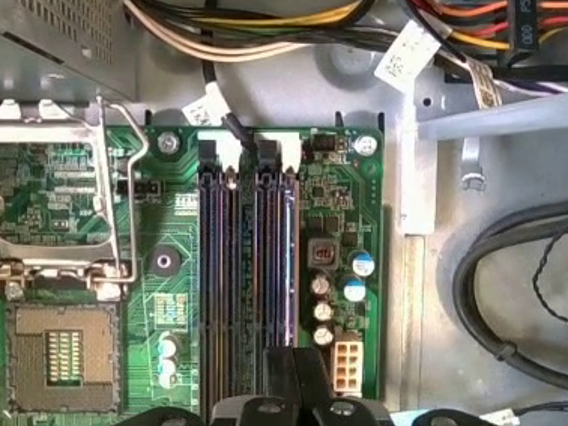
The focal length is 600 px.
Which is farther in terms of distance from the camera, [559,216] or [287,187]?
[559,216]

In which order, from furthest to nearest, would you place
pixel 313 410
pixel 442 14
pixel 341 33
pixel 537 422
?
1. pixel 537 422
2. pixel 341 33
3. pixel 442 14
4. pixel 313 410

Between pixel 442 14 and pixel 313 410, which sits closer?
pixel 313 410

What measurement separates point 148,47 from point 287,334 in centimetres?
11.9

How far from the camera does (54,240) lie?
0.702 feet

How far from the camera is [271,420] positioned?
112mm

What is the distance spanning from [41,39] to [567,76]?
17.1cm

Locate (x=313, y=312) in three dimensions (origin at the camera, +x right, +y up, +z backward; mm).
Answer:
(10, -35, -212)

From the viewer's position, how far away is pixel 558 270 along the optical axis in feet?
0.801

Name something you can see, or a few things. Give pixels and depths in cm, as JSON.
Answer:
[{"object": "CPU socket", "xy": [63, 356], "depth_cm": 21.9}]

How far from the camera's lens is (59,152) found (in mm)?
212

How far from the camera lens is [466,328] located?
238 millimetres

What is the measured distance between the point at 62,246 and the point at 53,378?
0.052 meters

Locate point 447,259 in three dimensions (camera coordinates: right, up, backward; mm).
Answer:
(65, -19, -241)

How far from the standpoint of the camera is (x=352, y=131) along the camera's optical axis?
0.220 meters

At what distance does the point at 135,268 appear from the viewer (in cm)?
21.8

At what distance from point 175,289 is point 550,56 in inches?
6.54

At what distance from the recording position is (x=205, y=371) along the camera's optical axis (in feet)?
0.716
